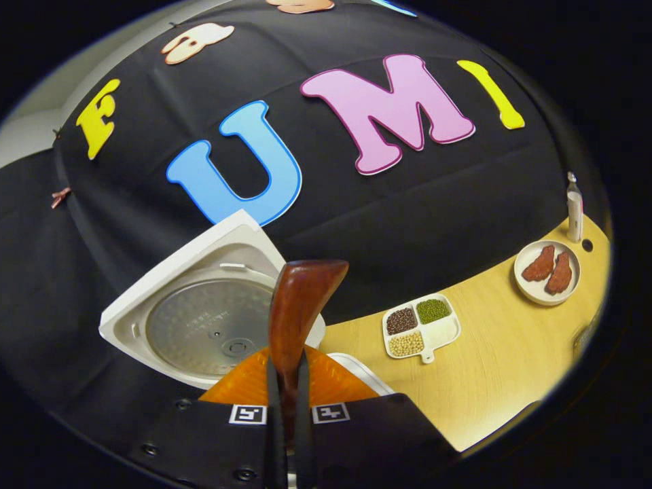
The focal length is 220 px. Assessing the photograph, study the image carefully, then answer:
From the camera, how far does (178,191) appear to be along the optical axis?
0.451 metres

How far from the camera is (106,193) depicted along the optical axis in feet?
1.234

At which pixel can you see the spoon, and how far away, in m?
(298,305), 0.094 m

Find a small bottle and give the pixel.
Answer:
(574, 207)

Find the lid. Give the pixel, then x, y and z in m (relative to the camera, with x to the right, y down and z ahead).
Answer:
(203, 322), at (-0.126, 0.095, 0.190)

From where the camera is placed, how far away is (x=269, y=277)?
0.198 m

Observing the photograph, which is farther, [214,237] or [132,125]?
[132,125]

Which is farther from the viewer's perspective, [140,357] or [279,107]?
[279,107]

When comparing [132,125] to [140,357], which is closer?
[140,357]

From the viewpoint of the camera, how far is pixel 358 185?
1.596 feet

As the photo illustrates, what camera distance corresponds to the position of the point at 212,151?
1.419 feet

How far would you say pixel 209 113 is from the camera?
1.270 ft

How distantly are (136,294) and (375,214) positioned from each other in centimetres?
49.5

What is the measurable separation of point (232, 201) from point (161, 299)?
0.383 m

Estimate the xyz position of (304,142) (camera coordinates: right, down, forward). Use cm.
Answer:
(-3.8, -26.1, 44.1)

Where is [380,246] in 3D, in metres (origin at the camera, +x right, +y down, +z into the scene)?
(0.142, 0.006, 0.553)

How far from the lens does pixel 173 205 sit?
459 mm

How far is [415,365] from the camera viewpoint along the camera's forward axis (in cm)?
33.5

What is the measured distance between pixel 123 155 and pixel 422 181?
2.677 ft

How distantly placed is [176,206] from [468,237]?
2.634ft
